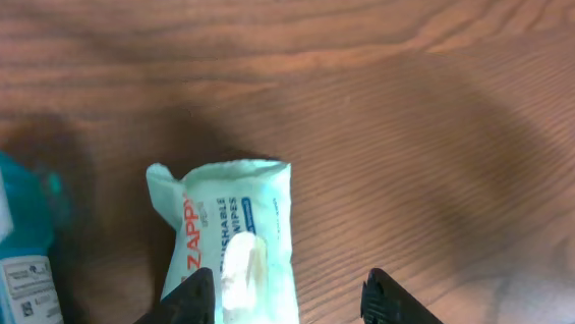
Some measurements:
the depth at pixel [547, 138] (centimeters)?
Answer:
Roughly 28.3 cm
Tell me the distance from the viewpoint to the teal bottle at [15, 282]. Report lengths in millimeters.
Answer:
Roughly 99 mm
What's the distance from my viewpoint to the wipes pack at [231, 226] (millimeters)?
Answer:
Roughly 141 mm
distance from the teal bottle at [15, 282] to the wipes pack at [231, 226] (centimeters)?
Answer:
Roughly 7.3 cm
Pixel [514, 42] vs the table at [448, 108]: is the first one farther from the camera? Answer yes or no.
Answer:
Yes
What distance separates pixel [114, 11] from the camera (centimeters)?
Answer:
Roughly 19.2 cm
